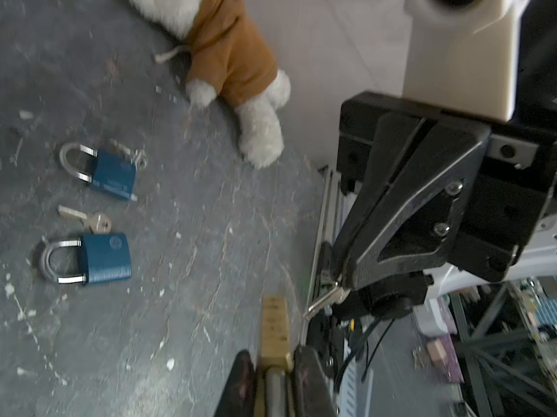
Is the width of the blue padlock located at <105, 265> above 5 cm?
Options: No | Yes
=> No
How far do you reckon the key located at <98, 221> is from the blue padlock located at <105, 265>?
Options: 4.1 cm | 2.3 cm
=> 4.1 cm
